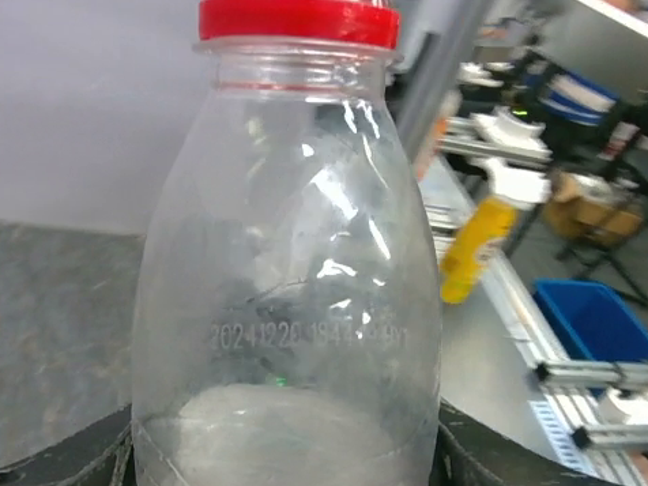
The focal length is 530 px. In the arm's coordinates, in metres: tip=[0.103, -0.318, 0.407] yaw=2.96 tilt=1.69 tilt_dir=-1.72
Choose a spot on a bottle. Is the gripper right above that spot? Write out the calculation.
Bottle: pixel (289, 324)
Going straight down, the gripper lands: below the image
Offset right in the image ~ -0.014 m
Offset up in the image ~ -0.043 m (measured in the arm's xy plane; from this camera angle, the point appears above the landing spot)
Image right, in the arm's axes = (cos(yaw), sin(yaw)) = (cos(2.96), sin(2.96)) = (-0.984, 0.181)
Image up, in the arm's axes = (-sin(yaw), cos(yaw)) = (-0.181, -0.984)
Move = offset right * image right + offset up * image up = -0.014 * (-0.984, 0.181) + (-0.043) * (-0.181, -0.984) = (0.022, 0.040) m
New position = tip + move = (0.103, -0.318) + (0.022, 0.040) = (0.125, -0.278) m
Length of the move = sqrt(0.022**2 + 0.040**2) = 0.046 m
Lined up (within 0.02 m)? 0.046 >= 0.02, so no
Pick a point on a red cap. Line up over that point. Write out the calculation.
Red cap: pixel (282, 11)
Going straight down, the gripper lands: below the image
Offset right in the image ~ -0.022 m
Offset up in the image ~ -0.016 m (measured in the arm's xy plane; from this camera angle, the point appears above the landing spot)
Image right, in the arm's axes = (cos(yaw), sin(yaw)) = (cos(2.96), sin(2.96)) = (-0.984, 0.181)
Image up, in the arm's axes = (-sin(yaw), cos(yaw)) = (-0.181, -0.984)
Move = offset right * image right + offset up * image up = -0.022 * (-0.984, 0.181) + (-0.016) * (-0.181, -0.984) = (0.025, 0.012) m
New position = tip + move = (0.103, -0.318) + (0.025, 0.012) = (0.128, -0.306) m
Length of the move = sqrt(0.025**2 + 0.012**2) = 0.028 m
Already lined up (within 0.02 m)? 0.028 >= 0.02, so no
